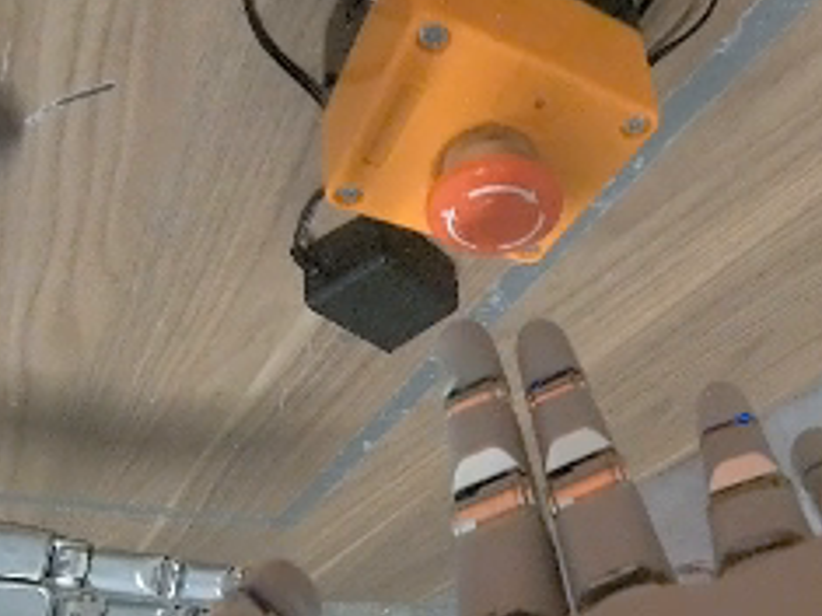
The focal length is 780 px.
The gripper's maximum opening is 2 cm. Is the red button narrow enough to go between the fingers?
A) No B) Yes
=> A
i need to know: does the red button go farther from the camera or closer to the camera when it's moved to the small black adapter?
A) farther B) closer
=> A
